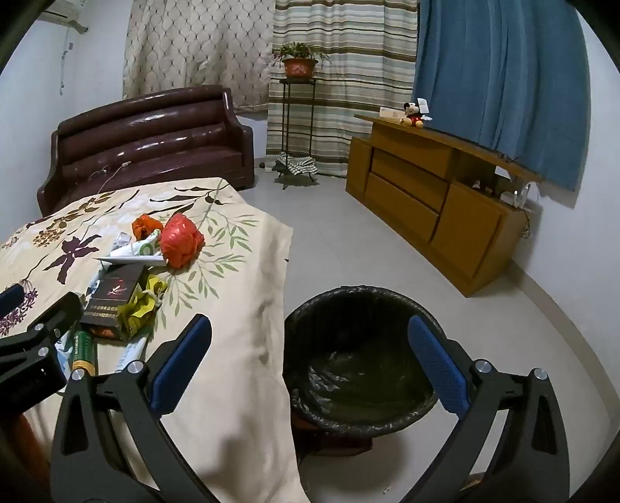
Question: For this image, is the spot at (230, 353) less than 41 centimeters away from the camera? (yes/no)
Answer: Yes.

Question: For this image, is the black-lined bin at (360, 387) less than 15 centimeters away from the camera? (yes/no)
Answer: No.

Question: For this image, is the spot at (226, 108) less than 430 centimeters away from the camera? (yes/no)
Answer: Yes.

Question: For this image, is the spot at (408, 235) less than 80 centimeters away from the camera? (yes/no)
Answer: No.

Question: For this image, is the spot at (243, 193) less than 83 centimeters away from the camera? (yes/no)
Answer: No.

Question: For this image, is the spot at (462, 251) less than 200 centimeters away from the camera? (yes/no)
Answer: Yes.

